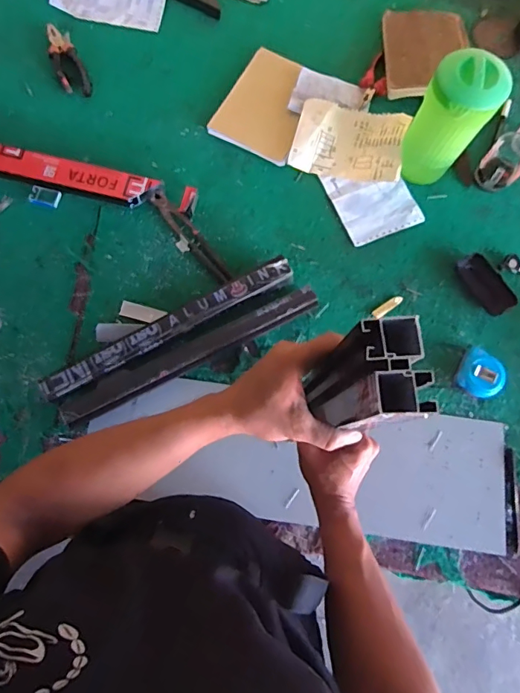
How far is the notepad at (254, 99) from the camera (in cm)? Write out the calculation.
Edges: (286, 58), (244, 149)
Actual size parallel to the image plane ≈ 19.1 cm
Size in pixels = √((286 − 244)² + (149 − 58)²) = 100 px
Focal length ≈ 460 px
Distance from the camera = focal length × actual size / size in pixels = 460 × 19.1 / 100 = 87.9 cm
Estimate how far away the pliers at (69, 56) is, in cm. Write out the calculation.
Edges: (50, 23), (86, 97)
Actual size parallel to the image plane ≈ 16.3 cm
Size in pixels = √((86 − 50)² + (97 − 23)²) = 82 px
Distance from the camera = focal length × actual size / size in pixels = 460 × 16.3 / 82 = 91.4 cm
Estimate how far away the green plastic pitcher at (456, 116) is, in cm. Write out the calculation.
Edges: (501, 59), (402, 178)
Actual size parallel to the image plane ≈ 25.7 cm
Size in pixels = √((501 − 402)² + (178 − 59)²) = 155 px
Distance from the camera = focal length × actual size / size in pixels = 460 × 25.7 / 155 = 76.3 cm
